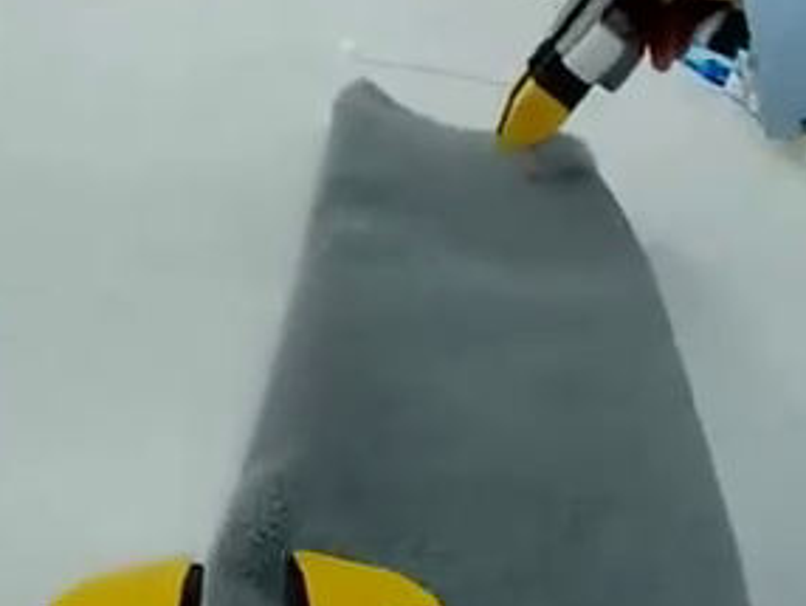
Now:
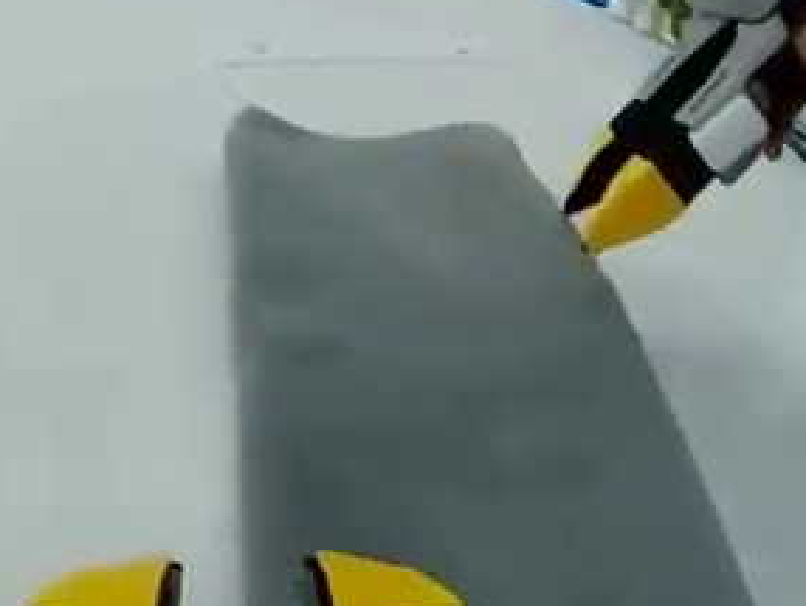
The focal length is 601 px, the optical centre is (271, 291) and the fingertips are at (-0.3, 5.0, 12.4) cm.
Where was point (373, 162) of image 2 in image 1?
[460, 141]
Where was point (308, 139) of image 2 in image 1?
[405, 113]
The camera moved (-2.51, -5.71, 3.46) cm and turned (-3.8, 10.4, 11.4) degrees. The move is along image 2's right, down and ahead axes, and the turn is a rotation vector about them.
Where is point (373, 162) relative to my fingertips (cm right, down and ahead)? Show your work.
Match in image 1: (460, 141)
Lens distortion: too large to triangulate
Depth ≈ 33.8 cm
Right of the camera ≈ 5.9 cm
Down from the camera ≈ -7.5 cm
From the fingertips = (right, down, depth) - fingertips = (5.9, -7.5, 33.8) - (-0.3, 5.0, 12.4) = (6.2, -12.5, 21.4) cm
Would the fingertips close on that exact spot? no
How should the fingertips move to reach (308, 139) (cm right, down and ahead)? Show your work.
Match in image 1: (405, 113)
Lens distortion: too large to triangulate
Depth ≈ 34.6 cm
Right of the camera ≈ 2.2 cm
Down from the camera ≈ -9.0 cm
From the fingertips = (right, down, depth) - fingertips = (2.2, -9.0, 34.6) - (-0.3, 5.0, 12.4) = (2.5, -14.0, 22.2) cm
Would the fingertips close on that exact spot? no
